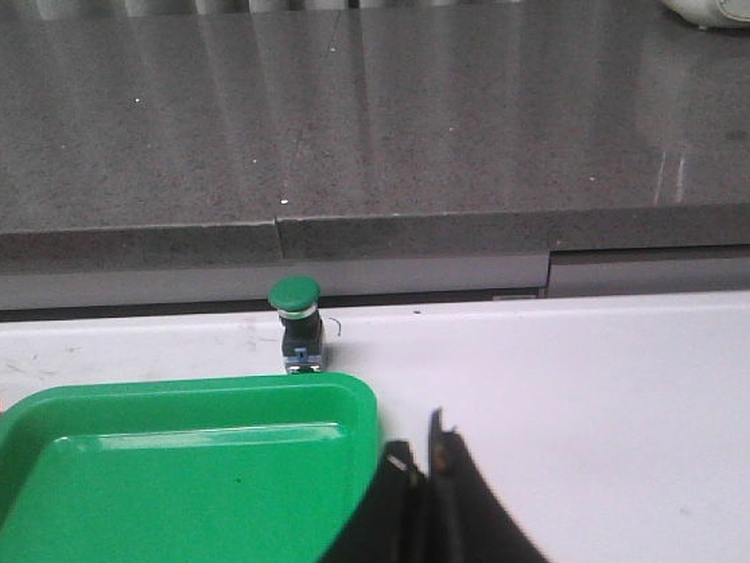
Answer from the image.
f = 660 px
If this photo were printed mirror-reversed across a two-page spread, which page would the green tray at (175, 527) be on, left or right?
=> right
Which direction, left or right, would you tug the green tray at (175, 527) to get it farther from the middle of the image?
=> left
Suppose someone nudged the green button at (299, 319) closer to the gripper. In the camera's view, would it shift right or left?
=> right
